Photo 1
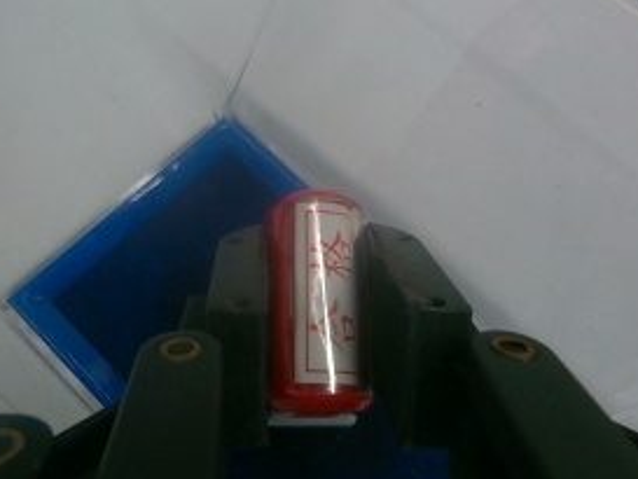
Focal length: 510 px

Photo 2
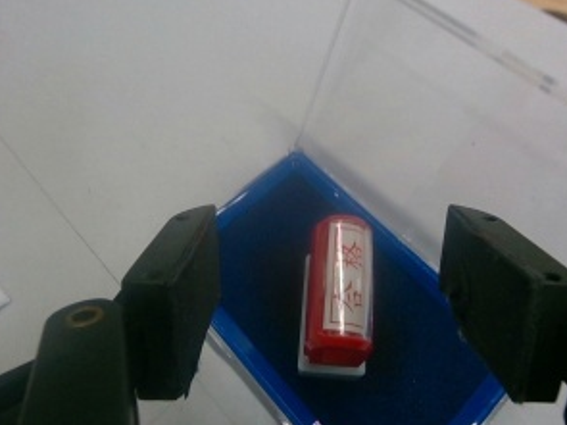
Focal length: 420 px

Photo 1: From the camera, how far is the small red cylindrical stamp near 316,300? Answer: The camera is 0.091 m from the small red cylindrical stamp near 316,300.
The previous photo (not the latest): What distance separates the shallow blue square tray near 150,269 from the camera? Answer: About 0.136 m from the camera.
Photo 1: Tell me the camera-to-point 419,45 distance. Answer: About 0.199 m from the camera.
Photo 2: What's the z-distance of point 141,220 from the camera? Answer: Depth: 0.207 m.
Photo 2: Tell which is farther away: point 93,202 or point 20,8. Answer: Point 20,8 is further away.
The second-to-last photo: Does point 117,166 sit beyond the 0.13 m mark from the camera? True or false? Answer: true
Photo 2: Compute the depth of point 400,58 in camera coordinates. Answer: I'd estimate 0.251 m.
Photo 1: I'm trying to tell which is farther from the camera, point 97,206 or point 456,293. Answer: Point 97,206, by depth.
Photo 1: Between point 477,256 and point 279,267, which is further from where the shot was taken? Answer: Point 477,256 is further away.
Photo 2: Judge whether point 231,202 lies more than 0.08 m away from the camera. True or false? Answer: true
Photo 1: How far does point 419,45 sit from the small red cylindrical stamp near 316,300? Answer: Roughly 0.143 m in a straight line.
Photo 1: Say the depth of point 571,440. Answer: Looks like 0.056 m.
